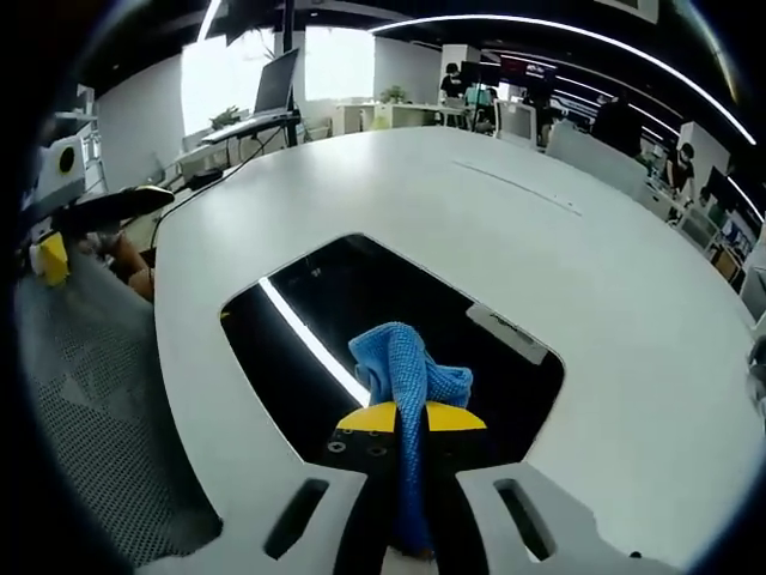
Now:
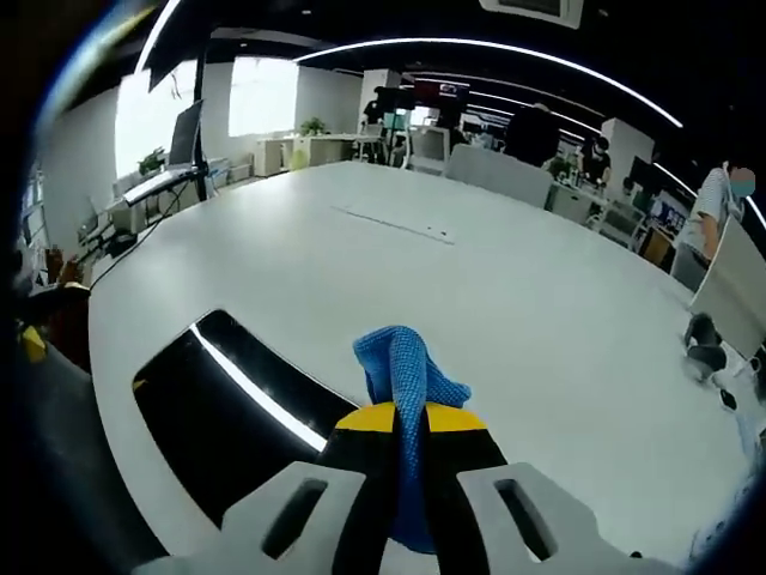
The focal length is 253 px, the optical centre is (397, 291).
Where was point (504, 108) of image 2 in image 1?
[586, 96]
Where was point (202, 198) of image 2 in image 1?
[293, 144]
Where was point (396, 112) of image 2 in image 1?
[480, 87]
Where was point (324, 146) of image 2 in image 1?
[407, 115]
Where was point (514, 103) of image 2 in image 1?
[596, 92]
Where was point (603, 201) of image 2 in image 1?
[681, 208]
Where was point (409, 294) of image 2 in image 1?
[562, 251]
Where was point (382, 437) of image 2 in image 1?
on the gripper
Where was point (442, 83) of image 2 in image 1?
[528, 62]
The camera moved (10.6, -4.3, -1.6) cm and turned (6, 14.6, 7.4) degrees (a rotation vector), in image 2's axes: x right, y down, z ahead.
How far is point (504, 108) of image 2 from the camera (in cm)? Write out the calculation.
In image 1: (586, 96)
Lens distortion: too large to triangulate
Depth by eye ≈ 418.9 cm
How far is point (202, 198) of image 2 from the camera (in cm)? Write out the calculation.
In image 1: (293, 144)
Lens distortion: too large to triangulate
Depth by eye ≈ 72.6 cm
